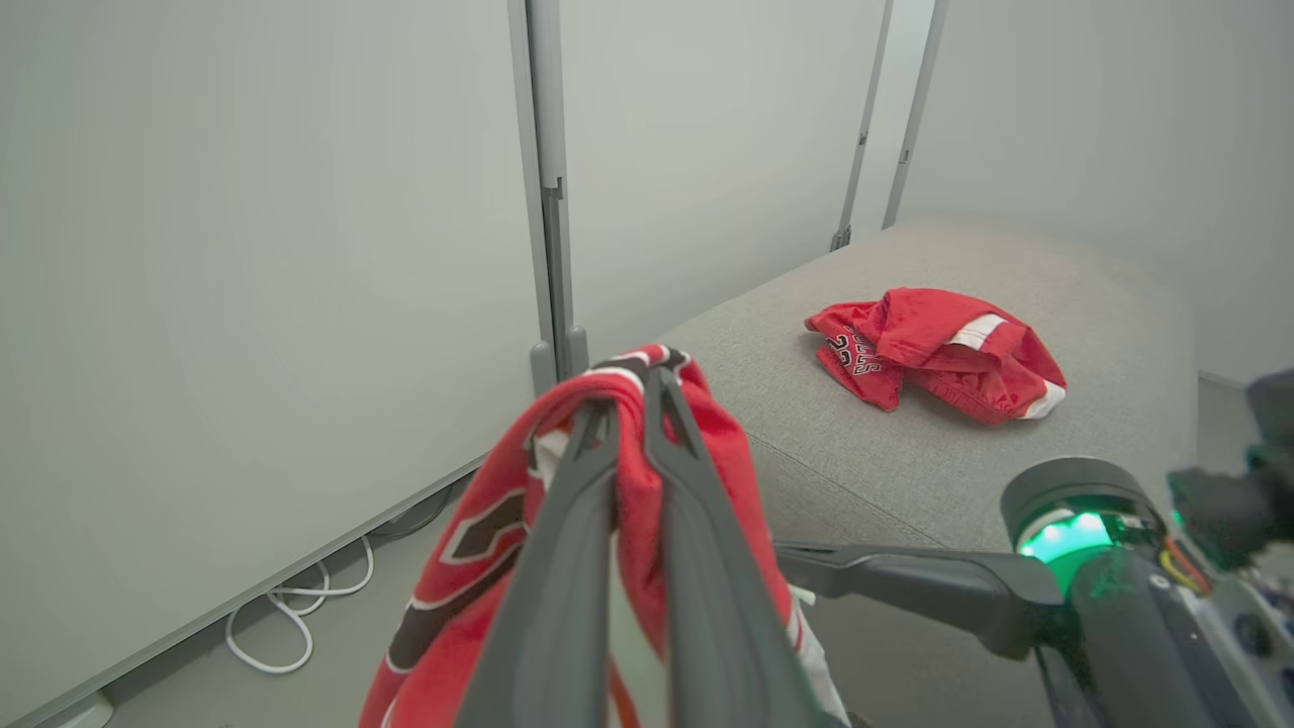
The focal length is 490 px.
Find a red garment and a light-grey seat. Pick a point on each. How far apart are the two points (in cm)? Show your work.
Red garment: pixel (927, 335), depth: about 44.3 cm
Light-grey seat: pixel (877, 476), depth: about 42.1 cm
Gap in the image plane: about 13.5 cm
Depth gap = 44.3 - 42.1 = 2.2 cm
Total distance = sqrt(gap in the image plane^2 + depth gap^2) = sqrt(13.5^2 + 2.2^2) = 13.7 cm
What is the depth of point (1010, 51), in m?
1.016
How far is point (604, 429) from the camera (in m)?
0.084
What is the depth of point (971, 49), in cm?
106.6
